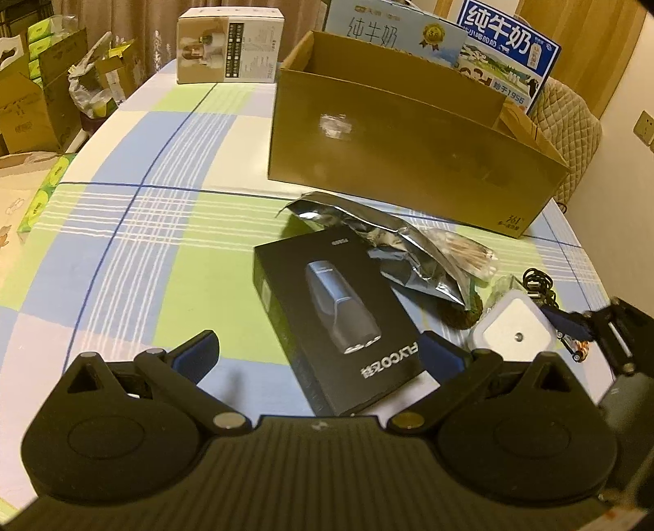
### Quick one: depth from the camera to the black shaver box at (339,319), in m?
0.184 m from the camera.

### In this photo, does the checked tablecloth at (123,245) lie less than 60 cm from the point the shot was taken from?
Yes.

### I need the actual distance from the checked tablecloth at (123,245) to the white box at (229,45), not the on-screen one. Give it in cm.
Best guess: 38.8 cm.

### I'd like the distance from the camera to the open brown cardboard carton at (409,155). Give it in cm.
27.5 cm or so.

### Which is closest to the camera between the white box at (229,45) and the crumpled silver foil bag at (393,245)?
The crumpled silver foil bag is nearer.

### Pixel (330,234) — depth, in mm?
Roughly 227 mm.

